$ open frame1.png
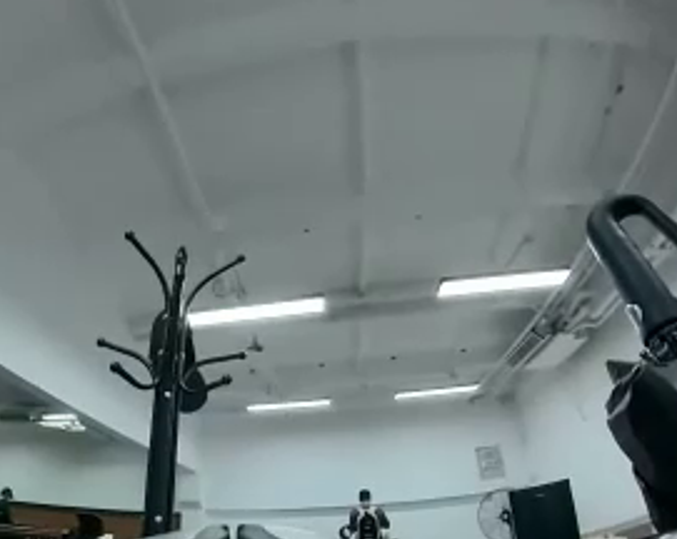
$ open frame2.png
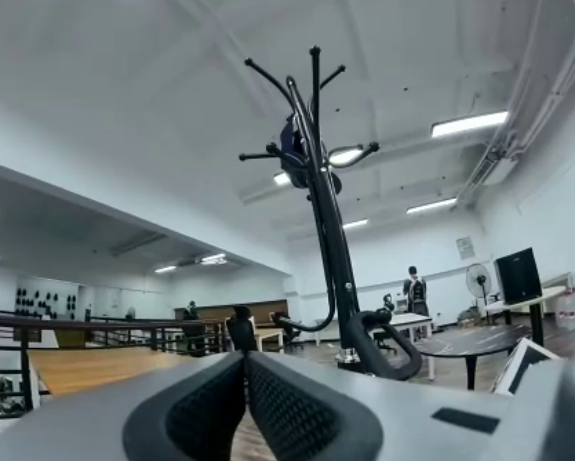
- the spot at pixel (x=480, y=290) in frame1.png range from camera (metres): 3.40
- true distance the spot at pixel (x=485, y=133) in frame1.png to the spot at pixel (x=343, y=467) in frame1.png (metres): 5.26
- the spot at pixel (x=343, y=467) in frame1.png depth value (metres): 5.88
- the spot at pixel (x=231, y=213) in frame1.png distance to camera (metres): 3.50
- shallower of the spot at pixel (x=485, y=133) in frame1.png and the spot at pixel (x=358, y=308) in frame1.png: spot at pixel (x=485, y=133) in frame1.png
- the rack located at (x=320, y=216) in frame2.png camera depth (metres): 0.44
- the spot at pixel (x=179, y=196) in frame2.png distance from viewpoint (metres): 2.87
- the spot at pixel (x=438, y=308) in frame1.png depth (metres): 4.90
